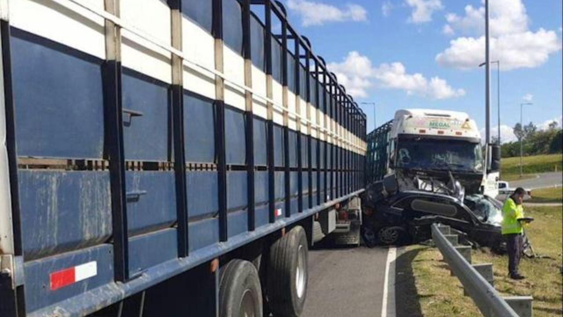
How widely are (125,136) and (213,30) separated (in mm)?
1484

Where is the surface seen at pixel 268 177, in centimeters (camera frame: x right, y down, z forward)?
(-11, 17, 563)

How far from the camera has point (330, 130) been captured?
10070mm

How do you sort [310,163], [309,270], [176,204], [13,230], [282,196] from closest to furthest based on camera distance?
[13,230] < [176,204] < [282,196] < [310,163] < [309,270]

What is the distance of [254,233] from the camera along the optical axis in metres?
5.00

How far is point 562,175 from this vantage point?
66375mm

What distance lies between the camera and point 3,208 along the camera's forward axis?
1962mm

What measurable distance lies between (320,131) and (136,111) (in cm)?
609

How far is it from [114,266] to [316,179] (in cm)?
595

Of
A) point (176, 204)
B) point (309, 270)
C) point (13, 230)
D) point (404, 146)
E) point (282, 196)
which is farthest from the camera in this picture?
point (404, 146)

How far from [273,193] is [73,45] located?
11.3 ft

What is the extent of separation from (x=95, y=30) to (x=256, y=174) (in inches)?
108

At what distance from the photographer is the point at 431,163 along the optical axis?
1508 cm

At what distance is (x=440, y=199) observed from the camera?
1307 centimetres

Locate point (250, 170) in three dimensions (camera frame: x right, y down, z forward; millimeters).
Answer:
(-245, 96, 4879)

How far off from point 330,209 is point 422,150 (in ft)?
18.6

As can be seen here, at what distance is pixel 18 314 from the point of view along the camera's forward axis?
6.61 feet

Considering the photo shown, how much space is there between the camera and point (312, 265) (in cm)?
1138

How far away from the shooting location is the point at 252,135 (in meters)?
4.95

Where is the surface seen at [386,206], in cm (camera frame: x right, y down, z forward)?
(236, 108, 1381)

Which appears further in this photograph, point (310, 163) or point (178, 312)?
point (310, 163)

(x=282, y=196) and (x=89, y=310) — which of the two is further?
(x=282, y=196)

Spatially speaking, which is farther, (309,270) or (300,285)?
(309,270)
